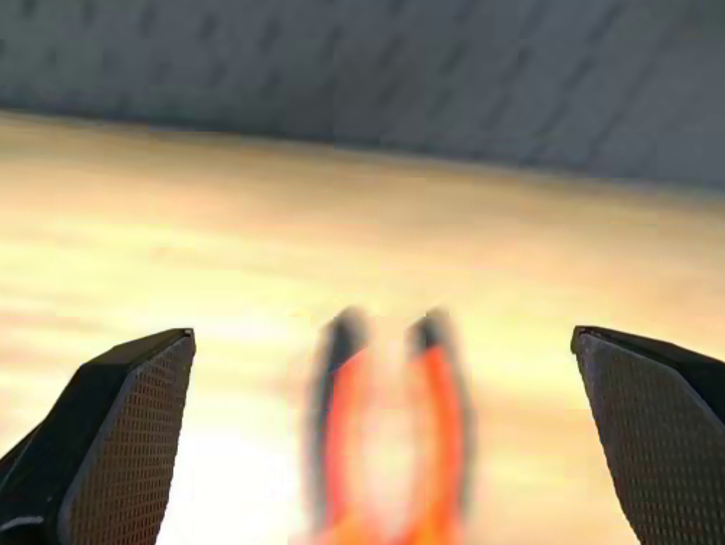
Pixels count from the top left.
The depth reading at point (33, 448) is 6.1cm.
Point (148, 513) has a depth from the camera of 7.6cm.
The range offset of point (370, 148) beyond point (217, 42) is 5.1cm.
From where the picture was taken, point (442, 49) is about 26.0cm away.
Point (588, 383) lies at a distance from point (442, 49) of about 19.7cm.
